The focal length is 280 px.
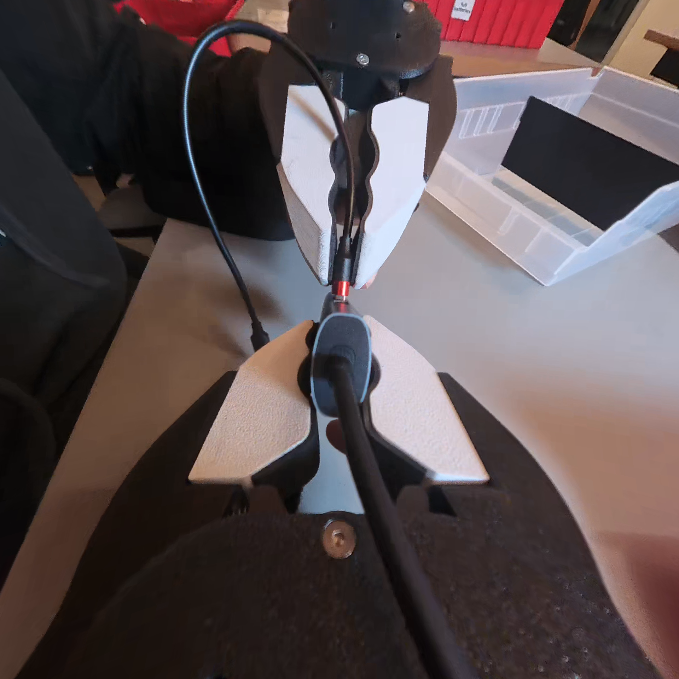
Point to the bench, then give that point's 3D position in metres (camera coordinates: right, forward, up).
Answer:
(477, 330), at (0.115, 0.236, 0.007)

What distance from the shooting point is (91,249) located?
0.210 m

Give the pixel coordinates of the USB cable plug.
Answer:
(341, 264)

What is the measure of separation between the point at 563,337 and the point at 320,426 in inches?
8.49

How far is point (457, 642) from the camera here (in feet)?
0.128

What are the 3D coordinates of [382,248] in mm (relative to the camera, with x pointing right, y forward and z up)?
(18, 120, 39)

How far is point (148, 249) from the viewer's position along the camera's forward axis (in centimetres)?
35.6

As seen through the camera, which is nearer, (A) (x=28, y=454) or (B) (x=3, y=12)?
(A) (x=28, y=454)

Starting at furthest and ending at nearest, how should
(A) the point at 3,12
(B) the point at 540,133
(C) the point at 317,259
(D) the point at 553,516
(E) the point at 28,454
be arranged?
(B) the point at 540,133 → (A) the point at 3,12 → (E) the point at 28,454 → (C) the point at 317,259 → (D) the point at 553,516

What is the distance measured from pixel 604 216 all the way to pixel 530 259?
5.58 inches

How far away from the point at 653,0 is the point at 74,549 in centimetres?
653.3

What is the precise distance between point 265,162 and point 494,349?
24.7 cm

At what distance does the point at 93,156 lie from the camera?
0.261 meters

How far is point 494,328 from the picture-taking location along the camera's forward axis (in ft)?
0.781

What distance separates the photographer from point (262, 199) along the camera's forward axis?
27.0 centimetres

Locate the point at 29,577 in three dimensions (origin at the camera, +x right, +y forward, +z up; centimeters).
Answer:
(-14.3, 13.1, -11.0)

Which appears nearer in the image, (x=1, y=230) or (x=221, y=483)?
(x=221, y=483)

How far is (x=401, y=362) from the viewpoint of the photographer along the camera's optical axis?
0.321ft

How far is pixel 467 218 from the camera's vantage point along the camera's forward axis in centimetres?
30.7
